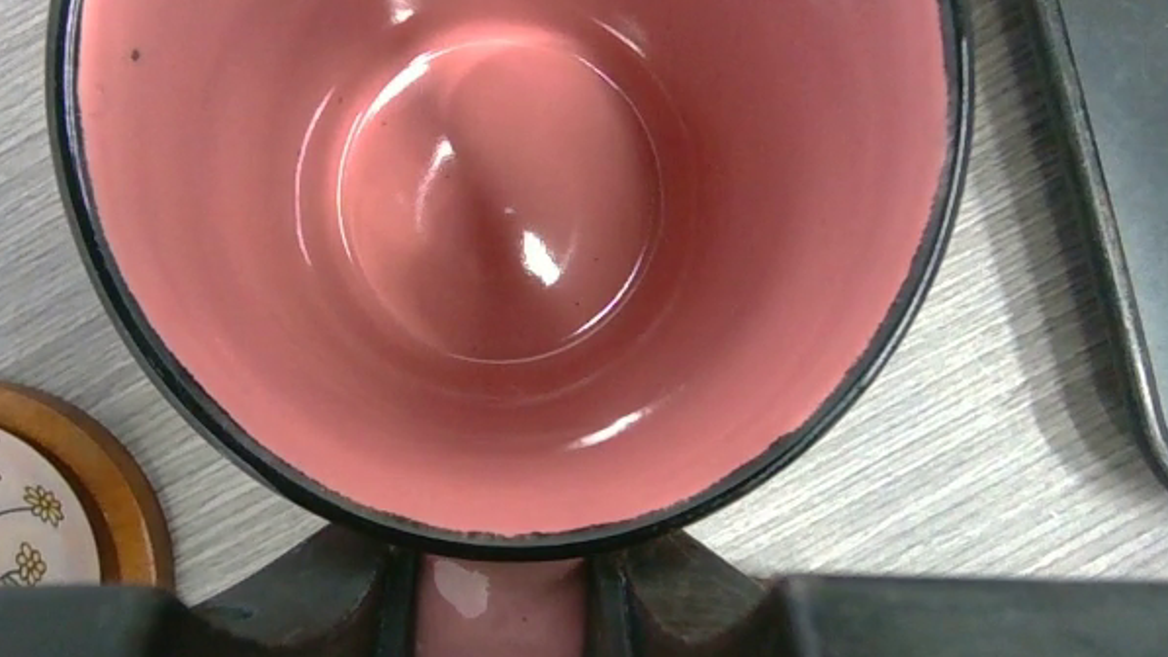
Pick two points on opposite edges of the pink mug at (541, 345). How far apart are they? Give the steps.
Real size: about 7.4 cm
Edge pixels: (132, 345), (893, 345)
Size in pixels = 893 - 132 = 761 px
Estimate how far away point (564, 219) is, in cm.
13.8
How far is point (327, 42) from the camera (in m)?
0.12
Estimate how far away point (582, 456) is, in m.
0.10
